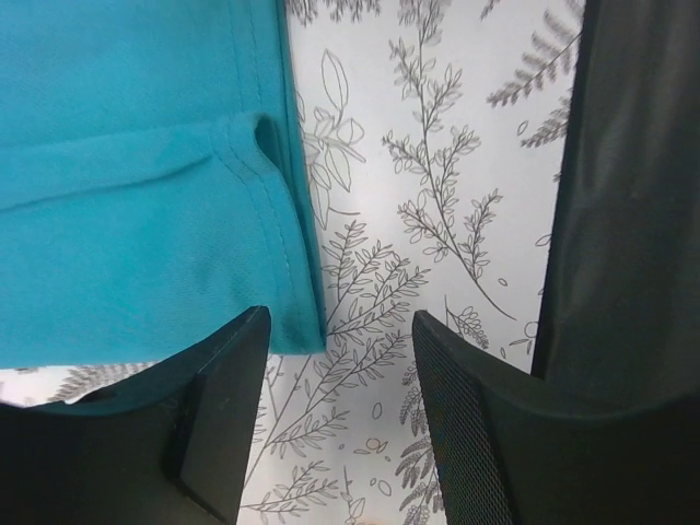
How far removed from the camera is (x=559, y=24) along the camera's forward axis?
0.480 ft

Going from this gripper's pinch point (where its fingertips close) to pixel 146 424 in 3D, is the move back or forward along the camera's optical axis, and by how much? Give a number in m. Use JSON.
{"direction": "back", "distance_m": 0.090}

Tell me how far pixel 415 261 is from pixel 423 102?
2.34 inches

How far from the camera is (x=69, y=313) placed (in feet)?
0.582

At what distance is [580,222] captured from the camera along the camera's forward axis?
0.161 m

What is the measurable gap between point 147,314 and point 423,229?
118 millimetres

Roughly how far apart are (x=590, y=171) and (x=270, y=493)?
0.633ft

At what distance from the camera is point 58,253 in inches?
6.81

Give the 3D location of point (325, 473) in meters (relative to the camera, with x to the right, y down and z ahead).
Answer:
(-0.007, 0.094, 0.194)

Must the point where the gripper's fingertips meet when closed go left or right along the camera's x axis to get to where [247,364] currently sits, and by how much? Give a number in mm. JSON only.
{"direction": "left", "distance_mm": 25}

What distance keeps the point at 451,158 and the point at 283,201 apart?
0.064 metres

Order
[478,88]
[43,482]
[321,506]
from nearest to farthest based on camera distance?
[43,482] → [478,88] → [321,506]

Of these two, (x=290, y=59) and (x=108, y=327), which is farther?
(x=108, y=327)

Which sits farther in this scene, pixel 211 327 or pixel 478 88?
pixel 211 327

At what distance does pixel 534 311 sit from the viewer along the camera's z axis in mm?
170

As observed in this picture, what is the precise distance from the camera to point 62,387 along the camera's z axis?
192 mm

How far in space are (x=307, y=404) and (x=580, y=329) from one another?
11.7 centimetres

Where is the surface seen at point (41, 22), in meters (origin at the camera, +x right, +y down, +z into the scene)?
(-0.109, -0.088, 0.154)

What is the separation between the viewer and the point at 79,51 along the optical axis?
155mm

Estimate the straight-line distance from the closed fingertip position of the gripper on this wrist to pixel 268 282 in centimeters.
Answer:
3.7

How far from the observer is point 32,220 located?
0.171 metres

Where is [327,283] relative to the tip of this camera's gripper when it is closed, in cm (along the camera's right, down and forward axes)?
(-0.4, -1.1, 2.4)

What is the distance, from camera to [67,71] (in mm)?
157

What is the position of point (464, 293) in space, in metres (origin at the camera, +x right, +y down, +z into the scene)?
(0.049, 0.011, 0.170)

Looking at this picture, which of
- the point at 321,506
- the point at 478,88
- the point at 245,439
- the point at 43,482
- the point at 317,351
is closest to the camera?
the point at 43,482

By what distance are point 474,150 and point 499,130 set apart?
0.44 inches

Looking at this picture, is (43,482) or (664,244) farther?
(664,244)
